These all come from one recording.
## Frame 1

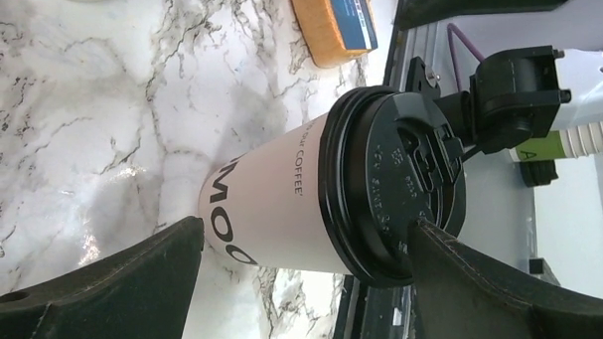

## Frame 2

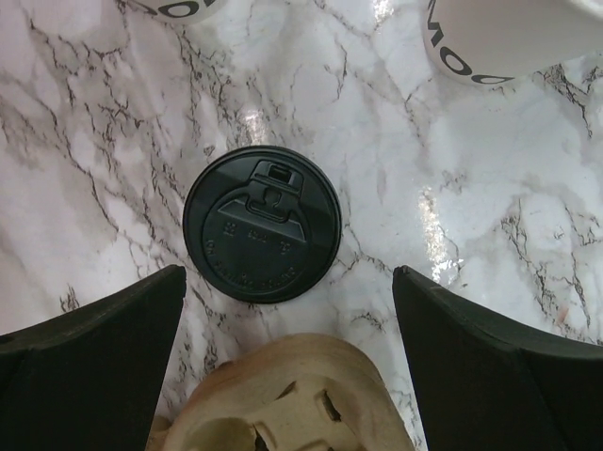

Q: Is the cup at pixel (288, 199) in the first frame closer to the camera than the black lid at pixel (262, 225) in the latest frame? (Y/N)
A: Y
